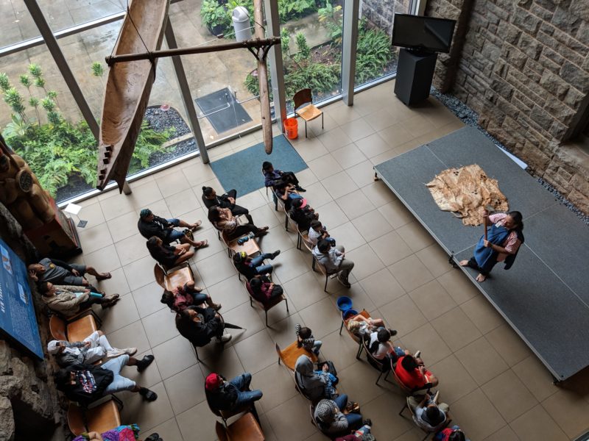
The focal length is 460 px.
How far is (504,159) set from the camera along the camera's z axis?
736 centimetres

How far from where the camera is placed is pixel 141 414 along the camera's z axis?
5.42 metres

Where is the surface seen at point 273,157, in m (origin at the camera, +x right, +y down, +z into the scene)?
(-0.36, -1.09, 8.00)

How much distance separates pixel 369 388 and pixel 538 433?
73.1 inches

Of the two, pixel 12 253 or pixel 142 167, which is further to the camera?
pixel 142 167

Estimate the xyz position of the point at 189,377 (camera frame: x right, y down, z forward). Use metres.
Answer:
(-1.29, 1.93, 5.68)

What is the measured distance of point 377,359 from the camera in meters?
5.15

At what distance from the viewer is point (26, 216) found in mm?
6094

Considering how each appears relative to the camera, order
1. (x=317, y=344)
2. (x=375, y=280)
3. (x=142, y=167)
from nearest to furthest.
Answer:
(x=317, y=344)
(x=375, y=280)
(x=142, y=167)

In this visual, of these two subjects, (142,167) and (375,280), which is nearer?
(375,280)

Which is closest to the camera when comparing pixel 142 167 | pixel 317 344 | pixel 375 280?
pixel 317 344

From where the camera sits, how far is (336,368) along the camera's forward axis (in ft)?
18.4

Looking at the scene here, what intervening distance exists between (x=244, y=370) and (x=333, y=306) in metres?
1.41

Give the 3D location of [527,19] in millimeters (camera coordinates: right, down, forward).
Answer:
(3251, -2809, 6465)

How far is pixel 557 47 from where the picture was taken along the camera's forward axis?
6219 mm

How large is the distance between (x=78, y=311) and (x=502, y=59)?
706cm

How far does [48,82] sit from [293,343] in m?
4.90

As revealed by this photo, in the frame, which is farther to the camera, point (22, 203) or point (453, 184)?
point (453, 184)

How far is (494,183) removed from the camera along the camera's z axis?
707 centimetres

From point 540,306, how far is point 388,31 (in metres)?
5.56

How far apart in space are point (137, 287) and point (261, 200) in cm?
230

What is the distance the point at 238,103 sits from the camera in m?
7.99

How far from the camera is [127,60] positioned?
3.23 metres
